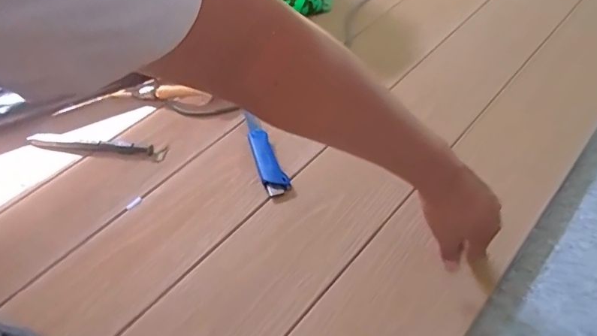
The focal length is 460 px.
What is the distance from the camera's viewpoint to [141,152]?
2.357ft

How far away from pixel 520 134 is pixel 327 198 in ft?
2.885

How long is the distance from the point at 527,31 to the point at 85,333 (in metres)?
1.094

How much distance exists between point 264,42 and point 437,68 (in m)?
1.074

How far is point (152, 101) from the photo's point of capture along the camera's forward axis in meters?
0.810

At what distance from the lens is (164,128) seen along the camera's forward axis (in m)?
0.771

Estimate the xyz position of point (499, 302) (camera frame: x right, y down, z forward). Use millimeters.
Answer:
(239, 162, 574)

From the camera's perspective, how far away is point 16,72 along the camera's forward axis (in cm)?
23.0

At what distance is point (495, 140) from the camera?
1331 millimetres

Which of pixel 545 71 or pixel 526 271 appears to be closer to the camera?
pixel 526 271

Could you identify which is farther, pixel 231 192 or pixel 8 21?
pixel 231 192

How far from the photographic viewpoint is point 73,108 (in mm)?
791

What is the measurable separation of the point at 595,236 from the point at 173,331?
0.538m

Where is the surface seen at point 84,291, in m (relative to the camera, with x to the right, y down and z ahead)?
(-0.262, 0.150, 0.537)

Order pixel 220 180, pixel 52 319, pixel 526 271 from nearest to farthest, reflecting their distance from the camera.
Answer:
pixel 52 319 < pixel 526 271 < pixel 220 180

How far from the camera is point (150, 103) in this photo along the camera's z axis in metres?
0.811

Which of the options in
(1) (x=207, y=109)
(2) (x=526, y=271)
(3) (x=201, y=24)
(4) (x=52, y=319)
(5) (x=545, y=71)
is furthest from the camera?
(5) (x=545, y=71)

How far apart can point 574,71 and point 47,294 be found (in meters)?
1.218

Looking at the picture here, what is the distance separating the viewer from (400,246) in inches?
23.41

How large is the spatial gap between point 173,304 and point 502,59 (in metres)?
1.011

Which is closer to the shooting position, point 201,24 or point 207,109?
point 201,24

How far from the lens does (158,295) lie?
0.550 meters

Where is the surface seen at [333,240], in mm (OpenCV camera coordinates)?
(44, 95, 611)
